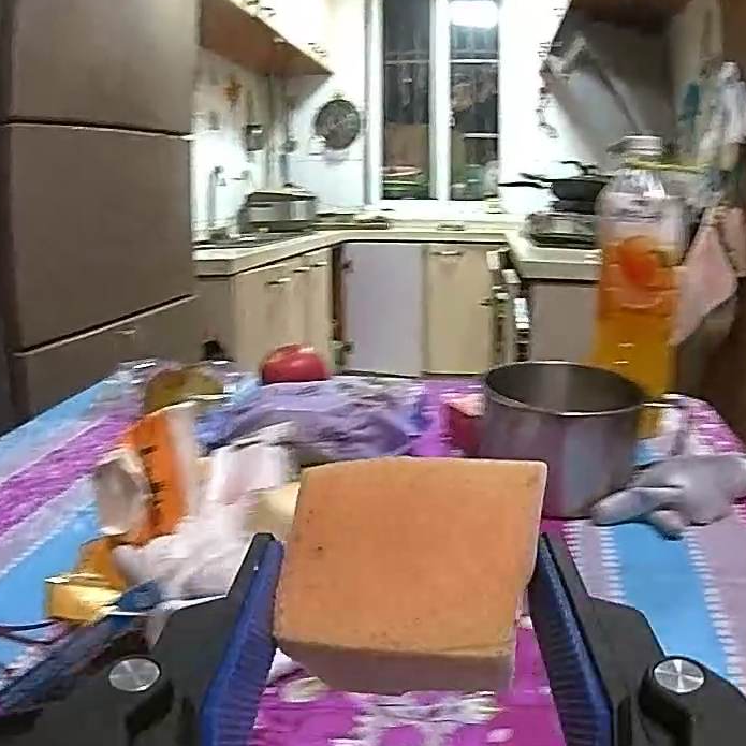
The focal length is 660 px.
The orange sponge block seen at x=409, y=556 less wide than 2.3 centimetres?
nope

Please tell me whether the steel pot seen at x=558, y=415 or the orange sponge block seen at x=409, y=556 is farther from the camera.
I'd go with the steel pot.

